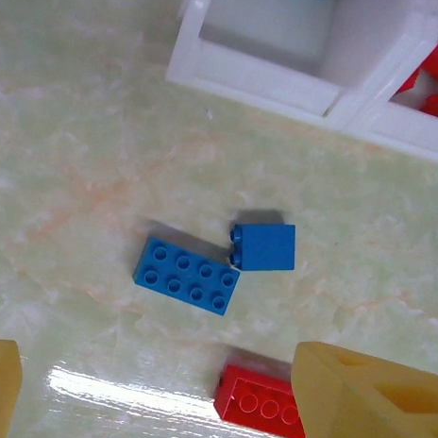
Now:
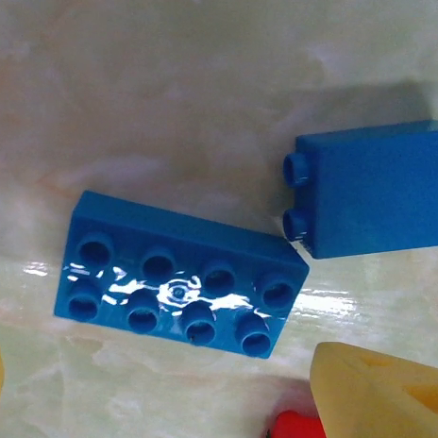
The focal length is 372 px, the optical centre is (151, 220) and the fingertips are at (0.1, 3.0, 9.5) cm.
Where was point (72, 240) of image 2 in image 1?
[151, 249]
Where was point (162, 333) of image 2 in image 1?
[181, 295]
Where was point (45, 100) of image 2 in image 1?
[141, 197]
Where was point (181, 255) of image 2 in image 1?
[192, 260]
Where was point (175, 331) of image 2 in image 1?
[186, 295]
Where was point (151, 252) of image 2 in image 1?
[182, 256]
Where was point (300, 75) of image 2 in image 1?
[236, 201]
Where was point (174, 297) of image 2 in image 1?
[187, 278]
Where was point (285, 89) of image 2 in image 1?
[231, 205]
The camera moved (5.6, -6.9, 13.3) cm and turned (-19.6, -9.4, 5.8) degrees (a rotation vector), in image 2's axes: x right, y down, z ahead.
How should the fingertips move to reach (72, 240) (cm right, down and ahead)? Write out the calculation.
In image 1: (151, 249)
Lens distortion: small
With the camera's turn undone = (151, 249) rotated by (19.6, 9.4, -5.8) degrees = (210, 115)
Shift in x = 210 - 72 = 138 px
Pixels from centre = 210 - 151 = 59 px
Depth = (focal length * move right - pixels from centre * move ahead) / shift = (372 * 5.6 - 59 * 13.3) / 138 = (2083.2 - 784.7) / 138 = 1298.5 / 138 = 9.4 cm
Right of the camera = (x - centre x) * depth / focal length = (72 - 151) * 9.4 / 372 = -2.0 cm
Down from the camera = (y - centre y) * depth / focal length = (240 - 220) * 9.4 / 372 = 0.5 cm
From the fingertips = (right, down, depth) - fingertips = (-2.0, 0.5, 9.4) - (0.1, 3.0, 9.5) = (-2.1, -2.5, -0.1) cm
Would the fingertips close on that exact spot? no
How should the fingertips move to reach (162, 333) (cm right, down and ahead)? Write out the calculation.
In image 1: (181, 295)
Lens distortion: small
With the camera's turn undone = (181, 295) rotated by (19.6, 9.4, -5.8) degrees = (245, 160)
Shift in y = 160 - 333 = -173 px
Pixels from centre = 160 - 220 = -60 px
Depth = (focal length * move down - pixels from centre * move ahead) / shift = (372 * (-6.9) - (-60) * 13.3) / (-173) = (-2566.8 - (-798)) / (-173) = -1768.8 / (-173) = 10.2 cm
Right of the camera = (x - centre x) * depth / focal length = (162 - 151) * 10.2 / 372 = 0.3 cm
Down from the camera = (y - centre y) * depth / focal length = (333 - 220) * 10.2 / 372 = 3.1 cm
From the fingertips = (right, down, depth) - fingertips = (0.3, 3.1, 10.2) - (0.1, 3.0, 9.5) = (0.2, 0.1, 0.7) cm
Would the fingertips close on that exact spot? maybe
